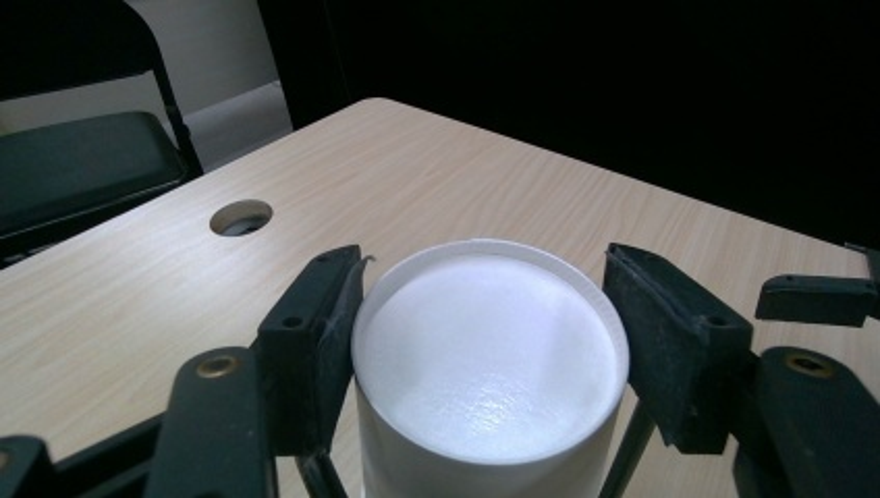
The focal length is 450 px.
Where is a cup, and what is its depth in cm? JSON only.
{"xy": [490, 353], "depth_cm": 7.6}
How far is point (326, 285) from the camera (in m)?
0.082
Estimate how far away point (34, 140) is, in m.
0.917
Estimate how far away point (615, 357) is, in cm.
7.4
